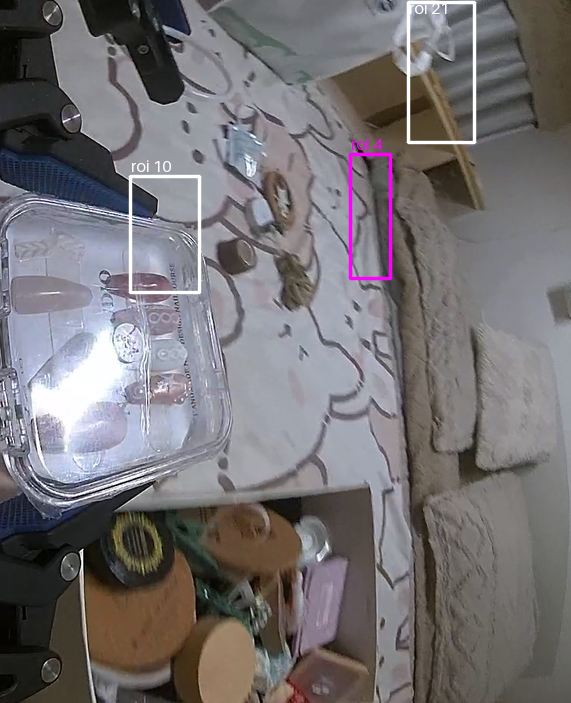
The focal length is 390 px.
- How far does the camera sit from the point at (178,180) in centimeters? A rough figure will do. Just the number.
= 39
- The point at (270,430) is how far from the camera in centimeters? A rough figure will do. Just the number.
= 43
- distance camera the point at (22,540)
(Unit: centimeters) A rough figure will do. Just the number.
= 6
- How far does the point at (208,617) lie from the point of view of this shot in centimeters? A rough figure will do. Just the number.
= 20
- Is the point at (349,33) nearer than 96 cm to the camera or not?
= yep
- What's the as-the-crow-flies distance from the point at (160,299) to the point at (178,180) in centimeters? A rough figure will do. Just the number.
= 34
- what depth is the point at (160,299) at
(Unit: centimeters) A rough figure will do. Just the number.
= 11
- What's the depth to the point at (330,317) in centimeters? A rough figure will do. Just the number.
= 65
